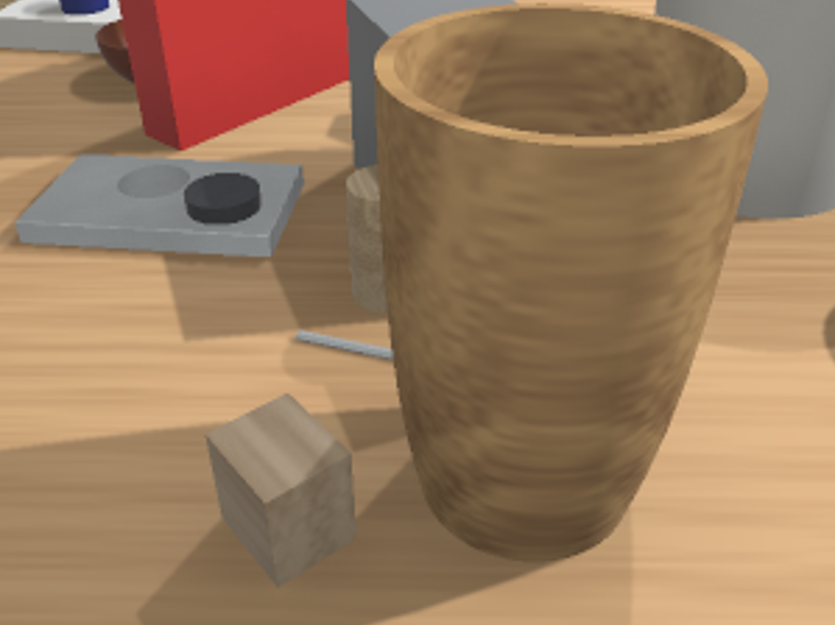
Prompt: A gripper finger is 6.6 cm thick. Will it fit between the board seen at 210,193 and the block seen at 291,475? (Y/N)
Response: Y

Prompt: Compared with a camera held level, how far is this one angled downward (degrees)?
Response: roughly 37°

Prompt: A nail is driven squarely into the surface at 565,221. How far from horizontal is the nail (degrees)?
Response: roughly 0°

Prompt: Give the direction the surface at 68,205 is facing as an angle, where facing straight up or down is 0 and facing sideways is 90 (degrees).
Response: roughly 0°

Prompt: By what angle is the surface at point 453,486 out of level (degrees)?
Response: roughly 81°

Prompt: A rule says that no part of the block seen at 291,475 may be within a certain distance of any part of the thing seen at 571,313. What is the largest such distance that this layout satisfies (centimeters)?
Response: roughly 1.4 cm

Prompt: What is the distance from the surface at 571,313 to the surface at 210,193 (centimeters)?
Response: roughly 19.4 cm

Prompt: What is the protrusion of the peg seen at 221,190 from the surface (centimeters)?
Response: roughly 0.7 cm

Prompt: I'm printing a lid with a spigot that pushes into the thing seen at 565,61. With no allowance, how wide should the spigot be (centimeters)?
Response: roughly 6.3 cm

